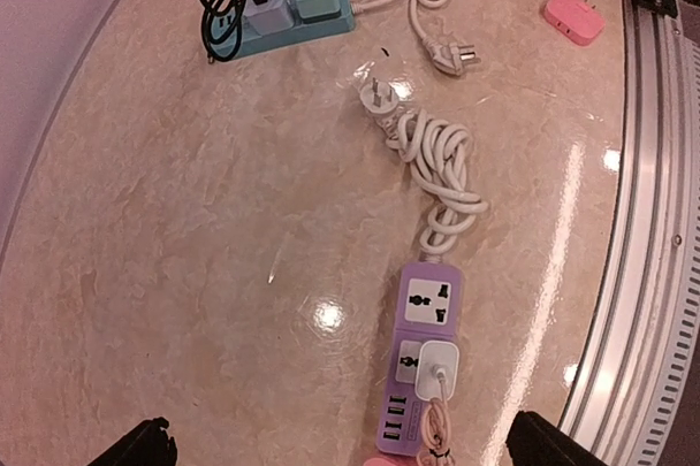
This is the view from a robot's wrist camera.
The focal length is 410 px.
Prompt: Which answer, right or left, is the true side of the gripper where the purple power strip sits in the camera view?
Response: right

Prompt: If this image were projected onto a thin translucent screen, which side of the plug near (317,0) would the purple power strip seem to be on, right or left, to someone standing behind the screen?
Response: left

